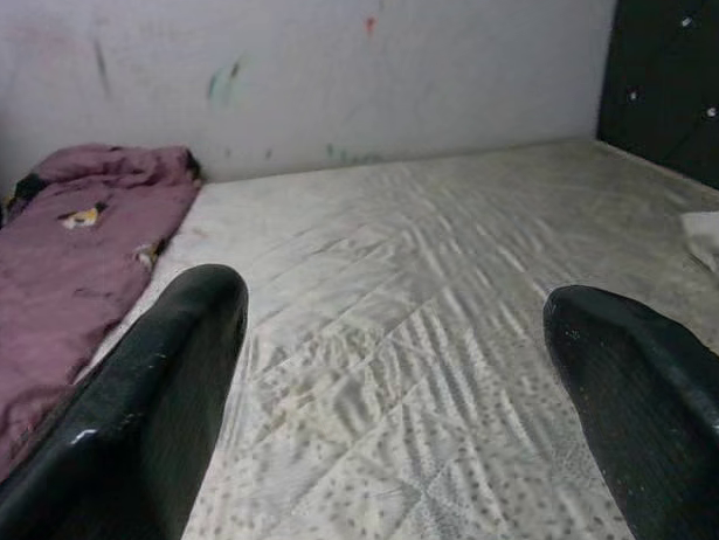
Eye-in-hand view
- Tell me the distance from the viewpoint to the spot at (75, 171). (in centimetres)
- Roughly 129.8 cm.
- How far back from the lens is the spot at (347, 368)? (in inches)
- Roughly 25.9 in.
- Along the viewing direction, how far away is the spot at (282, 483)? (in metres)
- Roughly 0.509 m.
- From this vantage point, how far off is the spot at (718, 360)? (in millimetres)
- Roughly 66 mm.
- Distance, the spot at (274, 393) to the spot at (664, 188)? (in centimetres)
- Roughly 103.2 cm.
